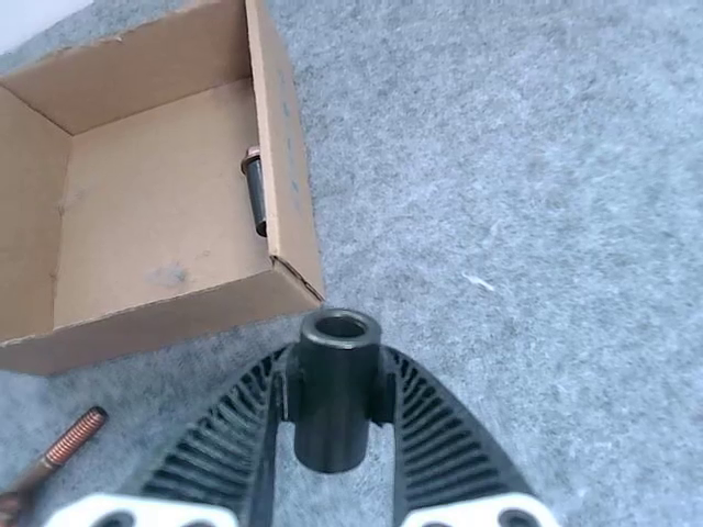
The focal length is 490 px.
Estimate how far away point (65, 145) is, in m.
0.297
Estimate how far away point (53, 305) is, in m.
0.257
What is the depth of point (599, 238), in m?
0.201
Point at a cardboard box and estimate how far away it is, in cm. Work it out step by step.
Pixel: (133, 251)
Edge pixels: (115, 36), (166, 344)
Size in pixels = sqrt((166 - 115)^2 + (344 - 36)^2) = 312 px
Actual size ≈ 15.9 cm
Distance = focal length * actual size / size in pixels = 490 * 15.9 / 312 = 25.0 cm
